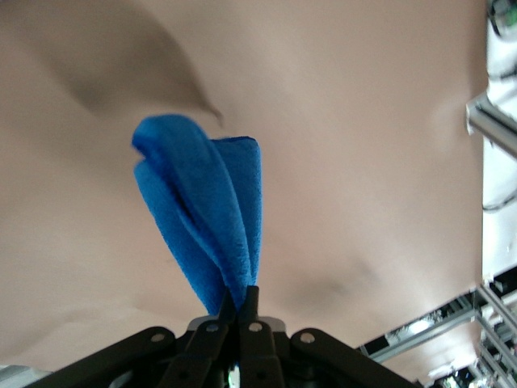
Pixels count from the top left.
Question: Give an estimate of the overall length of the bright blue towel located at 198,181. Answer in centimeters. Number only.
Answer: 10.9

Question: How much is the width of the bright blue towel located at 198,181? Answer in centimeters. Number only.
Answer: 6.5

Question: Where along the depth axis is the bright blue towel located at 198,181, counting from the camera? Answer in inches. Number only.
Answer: 6.5

